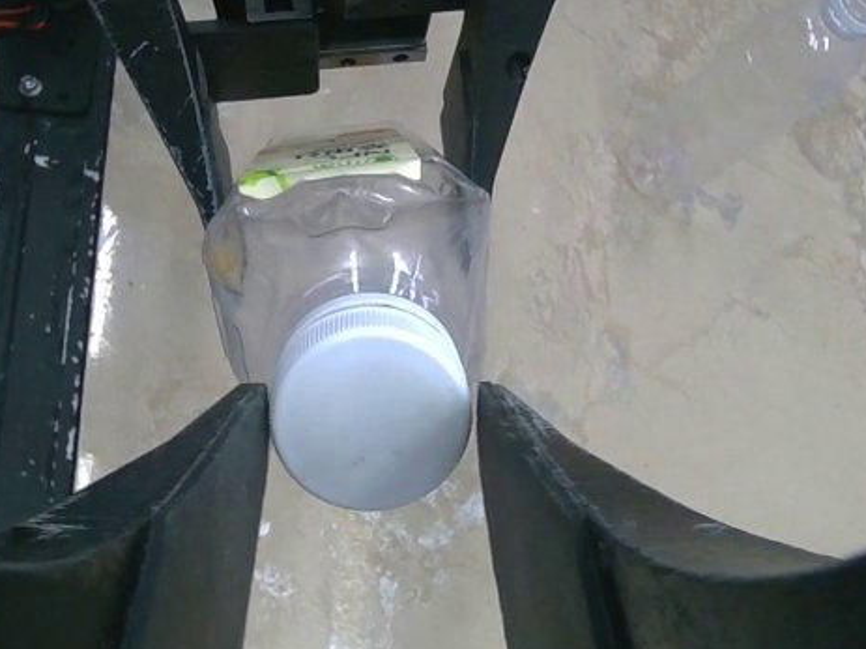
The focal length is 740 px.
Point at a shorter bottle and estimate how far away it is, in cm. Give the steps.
Pixel: (346, 249)
Opposite edges: (215, 309), (482, 324)
Size in the image = sqrt((482 - 215)^2 + (324 - 309)^2) = 267 px
Physical size: about 7.0 cm
Depth = focal length * physical size / size in the image = 740 * 7.0 / 267 = 19.4 cm
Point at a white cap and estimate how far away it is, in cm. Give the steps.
Pixel: (371, 408)
Opposite edges: (371, 294), (371, 509)
Size in the image = 509 - 294 = 215 px
Physical size: about 4.2 cm
Depth = focal length * physical size / size in the image = 740 * 4.2 / 215 = 14.5 cm
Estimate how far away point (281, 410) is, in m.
0.136
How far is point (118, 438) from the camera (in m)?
0.427
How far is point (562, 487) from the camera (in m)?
0.089
